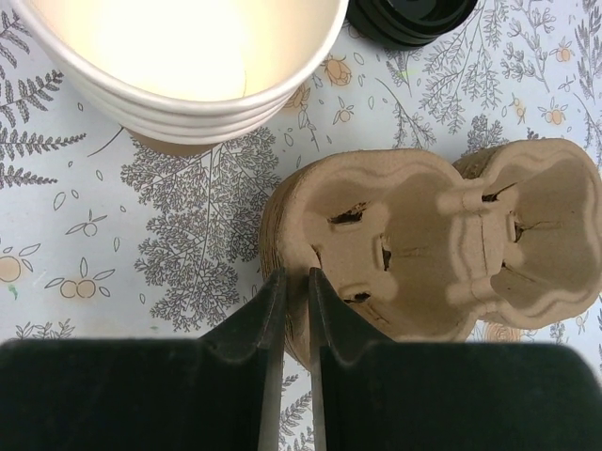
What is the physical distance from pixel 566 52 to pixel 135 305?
400mm

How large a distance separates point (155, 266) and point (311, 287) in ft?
0.393

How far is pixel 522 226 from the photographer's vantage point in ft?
0.829

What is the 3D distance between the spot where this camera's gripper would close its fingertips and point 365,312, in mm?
66

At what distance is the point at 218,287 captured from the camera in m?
0.218

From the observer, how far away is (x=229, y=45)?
0.567 ft

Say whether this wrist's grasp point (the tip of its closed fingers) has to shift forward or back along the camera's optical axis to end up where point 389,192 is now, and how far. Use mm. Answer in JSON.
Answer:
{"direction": "forward", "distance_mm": 32}

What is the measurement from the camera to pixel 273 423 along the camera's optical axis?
0.062 m

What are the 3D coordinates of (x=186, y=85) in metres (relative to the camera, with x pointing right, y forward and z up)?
(-0.052, 0.166, 0.066)

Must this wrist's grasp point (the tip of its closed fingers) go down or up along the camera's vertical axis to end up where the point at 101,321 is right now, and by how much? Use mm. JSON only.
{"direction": "down", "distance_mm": 30}

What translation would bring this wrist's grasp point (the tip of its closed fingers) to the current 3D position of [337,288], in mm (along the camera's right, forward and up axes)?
(21, 50, -13)

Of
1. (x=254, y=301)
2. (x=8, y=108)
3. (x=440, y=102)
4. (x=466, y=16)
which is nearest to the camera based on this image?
(x=254, y=301)

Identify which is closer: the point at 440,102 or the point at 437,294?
the point at 437,294

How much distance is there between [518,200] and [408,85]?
0.111 metres

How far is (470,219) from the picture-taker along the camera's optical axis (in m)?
0.182

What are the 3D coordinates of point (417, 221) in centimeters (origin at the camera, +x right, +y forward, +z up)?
(6.2, 19.6, 0.4)

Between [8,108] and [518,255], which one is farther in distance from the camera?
[518,255]

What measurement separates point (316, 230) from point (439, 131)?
14.6 centimetres

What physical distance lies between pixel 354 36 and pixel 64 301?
9.46 inches

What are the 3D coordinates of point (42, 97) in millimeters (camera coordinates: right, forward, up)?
(-134, 189, 69)

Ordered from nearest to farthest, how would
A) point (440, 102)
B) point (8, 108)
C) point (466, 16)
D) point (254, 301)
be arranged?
1. point (254, 301)
2. point (8, 108)
3. point (466, 16)
4. point (440, 102)

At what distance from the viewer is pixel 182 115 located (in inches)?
3.71

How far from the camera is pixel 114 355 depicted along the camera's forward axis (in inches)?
1.29

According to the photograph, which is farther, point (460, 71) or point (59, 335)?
point (460, 71)

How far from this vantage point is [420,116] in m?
0.268

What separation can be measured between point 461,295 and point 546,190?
10.9 centimetres

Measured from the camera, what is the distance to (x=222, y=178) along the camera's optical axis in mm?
220
